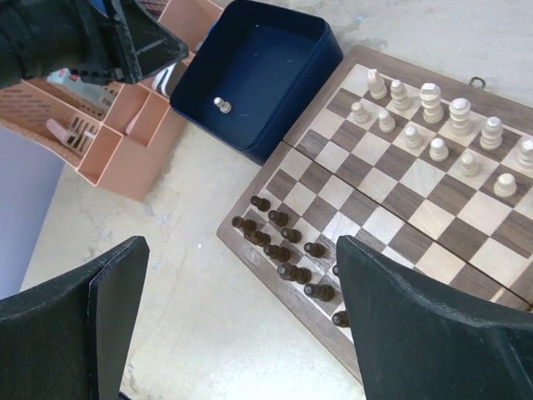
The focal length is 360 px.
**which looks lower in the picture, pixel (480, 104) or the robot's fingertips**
The robot's fingertips.

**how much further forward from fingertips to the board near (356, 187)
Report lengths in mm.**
170 mm.

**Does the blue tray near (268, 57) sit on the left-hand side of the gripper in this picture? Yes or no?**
No.

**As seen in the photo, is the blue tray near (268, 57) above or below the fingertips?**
Above.

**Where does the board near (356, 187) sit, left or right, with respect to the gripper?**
Right.

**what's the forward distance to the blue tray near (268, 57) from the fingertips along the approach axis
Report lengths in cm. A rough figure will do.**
41 cm.

